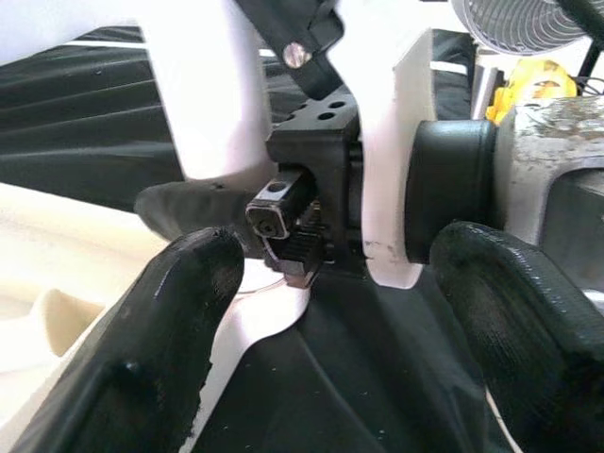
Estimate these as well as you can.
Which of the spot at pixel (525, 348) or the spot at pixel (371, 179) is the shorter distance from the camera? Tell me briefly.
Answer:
The spot at pixel (525, 348) is closest.
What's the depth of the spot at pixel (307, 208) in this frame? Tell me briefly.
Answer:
The spot at pixel (307, 208) sits about 11.8 centimetres away.
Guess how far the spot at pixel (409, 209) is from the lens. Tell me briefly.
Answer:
It's roughly 10.9 centimetres from the lens.
